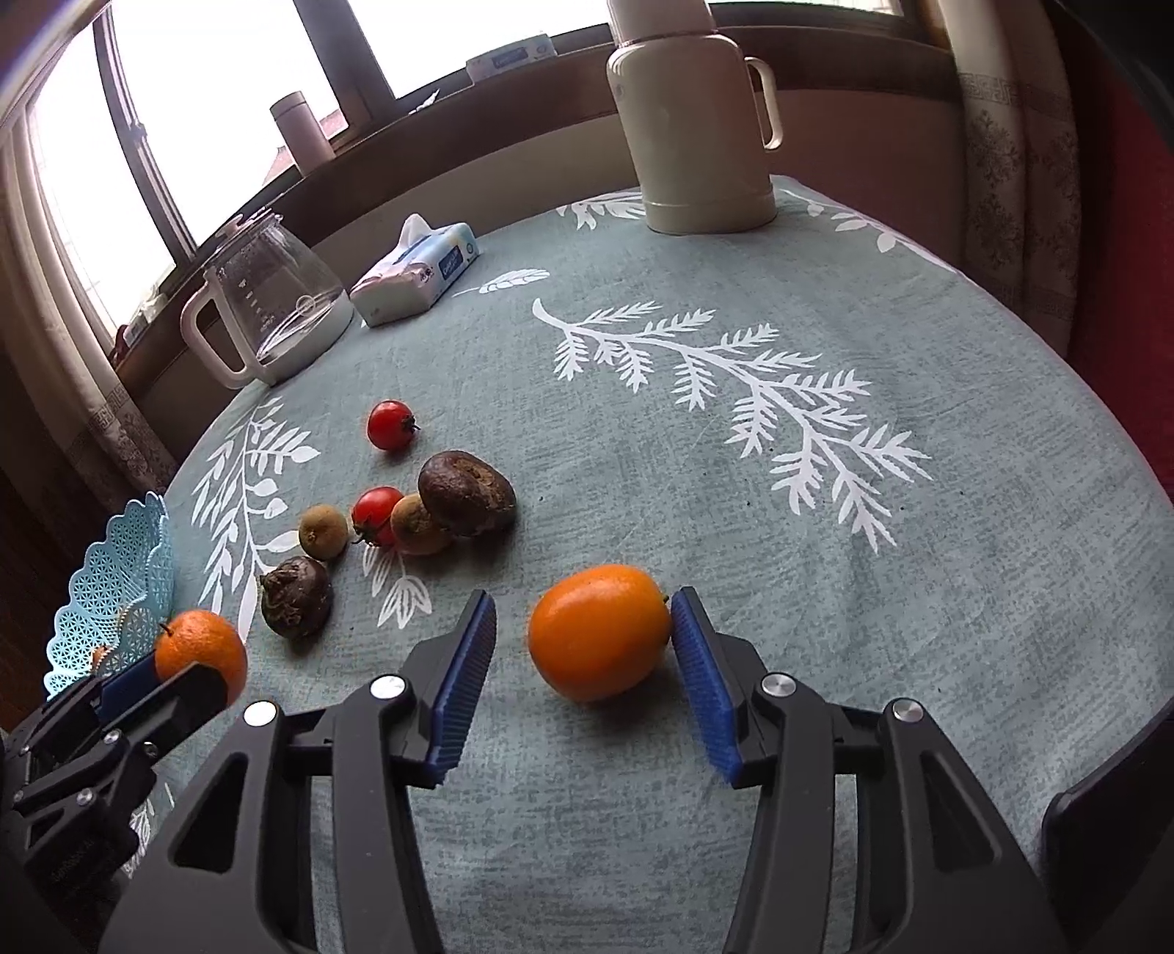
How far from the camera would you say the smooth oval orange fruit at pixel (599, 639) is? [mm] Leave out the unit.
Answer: 110
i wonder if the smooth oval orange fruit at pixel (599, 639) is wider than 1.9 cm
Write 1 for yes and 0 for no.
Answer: 1
